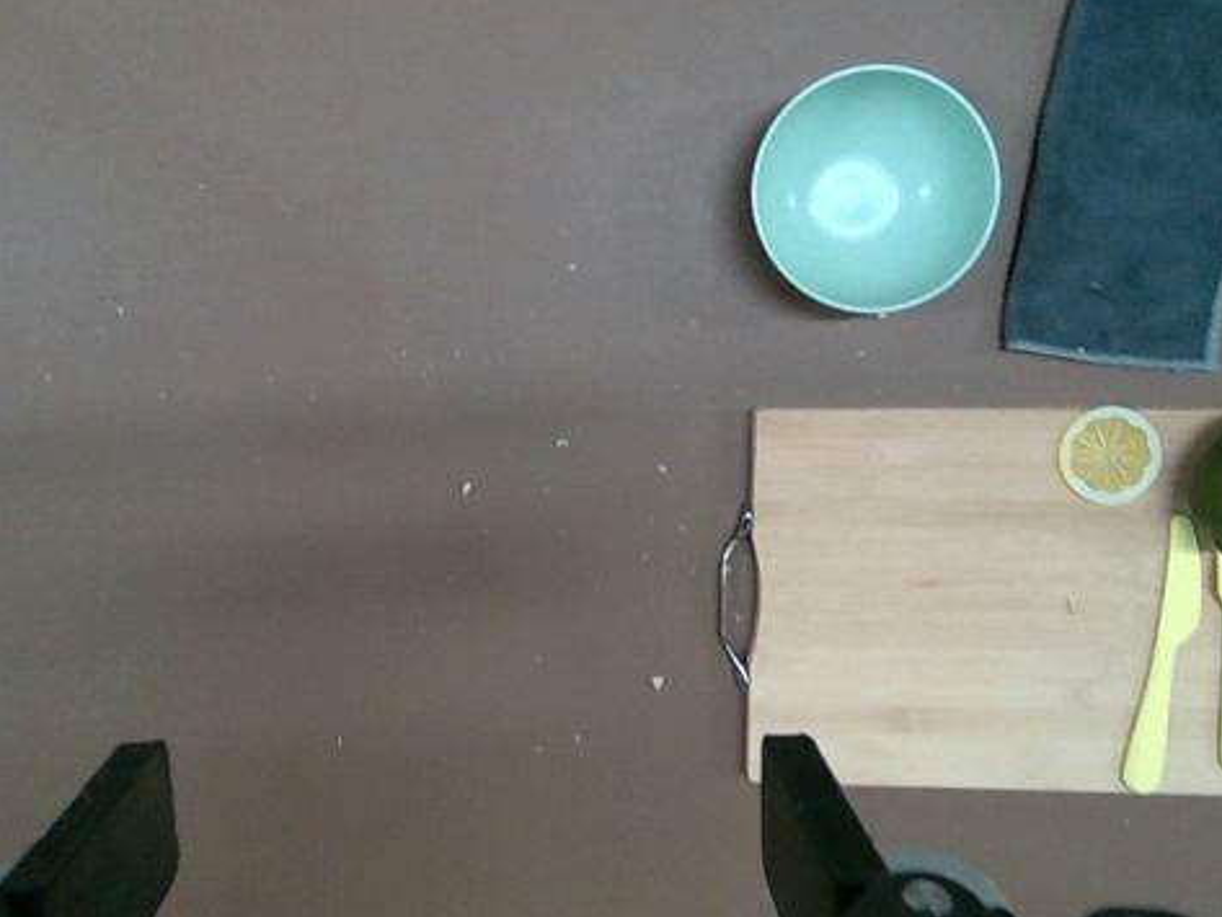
Which way should the slice at pixel (1112, 448) be pushed to move it toward the middle of the photo, right or left?
A) right
B) left
Answer: B) left
Is there more horizontal room between the slice at pixel (1112, 448) and the right edge of the photo than between it and the left edge?
A) yes
B) no
Answer: B) no
